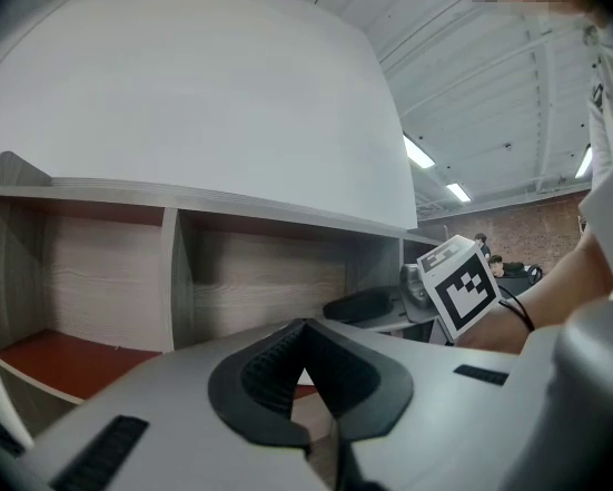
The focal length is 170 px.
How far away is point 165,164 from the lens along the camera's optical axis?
0.210 meters

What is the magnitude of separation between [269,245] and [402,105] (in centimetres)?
219.5

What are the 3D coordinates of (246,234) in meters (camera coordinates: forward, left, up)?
(0.273, 0.101, 0.018)

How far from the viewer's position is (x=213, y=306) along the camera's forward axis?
24.2 centimetres

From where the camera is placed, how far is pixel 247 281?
0.889 feet

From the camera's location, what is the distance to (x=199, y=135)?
23.6 centimetres

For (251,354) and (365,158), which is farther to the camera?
(365,158)

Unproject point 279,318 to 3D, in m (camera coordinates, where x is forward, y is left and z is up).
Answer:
(0.295, 0.048, -0.135)

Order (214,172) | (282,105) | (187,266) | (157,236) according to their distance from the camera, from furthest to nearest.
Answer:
(282,105)
(214,172)
(157,236)
(187,266)

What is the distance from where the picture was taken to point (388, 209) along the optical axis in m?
0.469

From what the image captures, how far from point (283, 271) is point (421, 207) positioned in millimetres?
5035

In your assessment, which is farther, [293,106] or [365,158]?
[365,158]

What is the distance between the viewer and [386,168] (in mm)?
482

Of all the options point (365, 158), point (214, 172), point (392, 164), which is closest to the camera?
point (214, 172)

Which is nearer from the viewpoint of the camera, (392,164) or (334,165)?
(334,165)

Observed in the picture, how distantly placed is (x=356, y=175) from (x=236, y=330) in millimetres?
440

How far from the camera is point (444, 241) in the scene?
15.03 inches

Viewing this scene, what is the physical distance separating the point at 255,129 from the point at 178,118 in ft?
0.503

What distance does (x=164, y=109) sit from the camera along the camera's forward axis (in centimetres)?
19.9

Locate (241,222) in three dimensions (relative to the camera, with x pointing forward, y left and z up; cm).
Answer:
(17.6, 7.1, 2.5)

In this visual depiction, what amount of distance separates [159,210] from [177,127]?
0.745ft

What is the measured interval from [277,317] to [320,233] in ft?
0.574

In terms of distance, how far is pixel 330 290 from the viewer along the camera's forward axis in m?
0.351
